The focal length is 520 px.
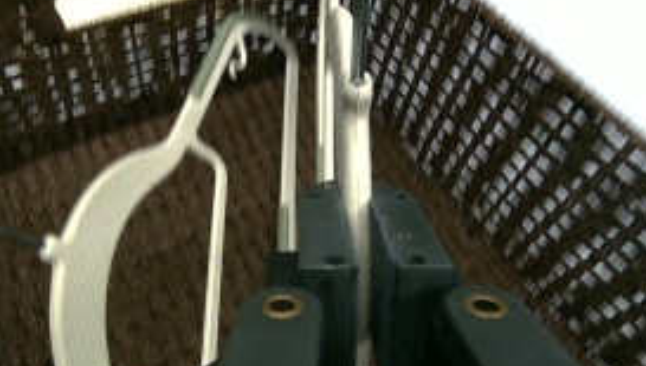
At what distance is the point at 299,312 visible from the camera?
7.1cm

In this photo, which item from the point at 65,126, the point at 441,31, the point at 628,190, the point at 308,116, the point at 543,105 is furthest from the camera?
the point at 308,116

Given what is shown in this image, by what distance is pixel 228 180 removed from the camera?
1.006 ft

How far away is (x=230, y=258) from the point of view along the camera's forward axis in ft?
0.915

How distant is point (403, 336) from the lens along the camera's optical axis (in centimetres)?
8.0

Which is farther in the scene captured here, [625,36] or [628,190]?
[625,36]

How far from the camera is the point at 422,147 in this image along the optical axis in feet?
1.059

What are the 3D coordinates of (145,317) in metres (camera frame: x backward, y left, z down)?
(-0.254, 0.089, 0.068)

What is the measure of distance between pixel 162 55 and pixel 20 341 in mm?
178

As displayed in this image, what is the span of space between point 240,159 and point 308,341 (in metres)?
0.260

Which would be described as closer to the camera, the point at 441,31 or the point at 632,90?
the point at 441,31

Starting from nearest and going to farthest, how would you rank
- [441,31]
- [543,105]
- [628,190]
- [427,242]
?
[427,242]
[628,190]
[543,105]
[441,31]

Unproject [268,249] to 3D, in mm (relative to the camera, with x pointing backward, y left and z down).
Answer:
(-285, 30, 37)

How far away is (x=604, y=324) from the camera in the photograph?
25.2 cm

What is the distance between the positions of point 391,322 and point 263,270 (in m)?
0.203

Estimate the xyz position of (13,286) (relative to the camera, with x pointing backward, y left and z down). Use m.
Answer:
(-0.252, 0.156, 0.052)

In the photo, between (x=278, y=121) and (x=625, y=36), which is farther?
(x=625, y=36)

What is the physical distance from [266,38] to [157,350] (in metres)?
0.211

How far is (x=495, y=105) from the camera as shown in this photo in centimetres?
25.8

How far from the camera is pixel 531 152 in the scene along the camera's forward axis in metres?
0.252

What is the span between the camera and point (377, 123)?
1.140ft

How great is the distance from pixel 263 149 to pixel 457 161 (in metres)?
0.118

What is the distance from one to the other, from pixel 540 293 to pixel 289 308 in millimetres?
246
